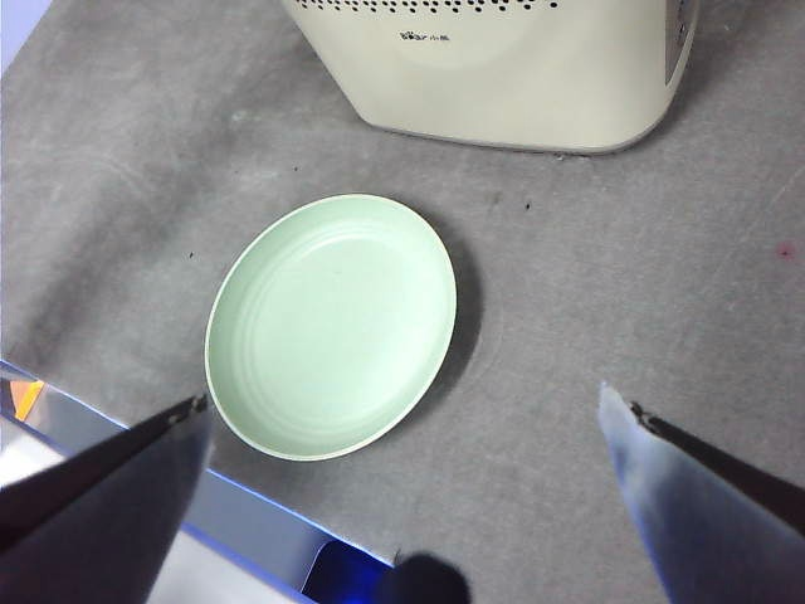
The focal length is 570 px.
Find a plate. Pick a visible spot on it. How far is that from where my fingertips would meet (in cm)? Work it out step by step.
Where the fingertips would meet: at (412, 409), depth ≈ 13.4 cm
Plate: at (333, 313), depth ≈ 42.1 cm
Forward = object depth - fingertip depth = 42.1 - 13.4 = 28.7 cm
Right of the fingertips ≈ -5.8 cm
Down from the fingertips ≈ -1.6 cm
Distance = sqrt(forward^2 + right^2 + down^2) = sqrt(28.7^2 + (-5.8)^2 + (-1.6)^2) = 29.3 cm
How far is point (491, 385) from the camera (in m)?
0.363
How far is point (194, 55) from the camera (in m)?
0.617
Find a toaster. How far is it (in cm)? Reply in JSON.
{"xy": [576, 76], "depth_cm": 32.1}
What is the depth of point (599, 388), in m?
0.340
